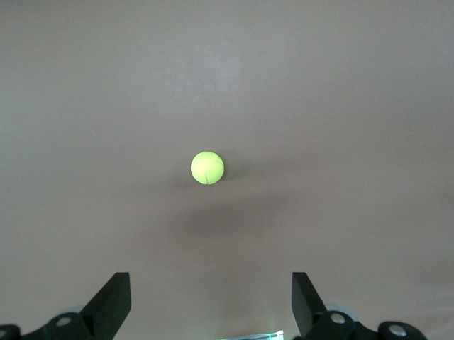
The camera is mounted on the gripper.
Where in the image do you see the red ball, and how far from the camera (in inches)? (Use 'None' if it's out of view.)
None

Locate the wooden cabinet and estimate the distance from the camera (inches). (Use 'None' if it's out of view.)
None

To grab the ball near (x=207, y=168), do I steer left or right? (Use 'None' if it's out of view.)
Hmm, left.

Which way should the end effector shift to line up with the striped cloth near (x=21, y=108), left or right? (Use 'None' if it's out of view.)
None

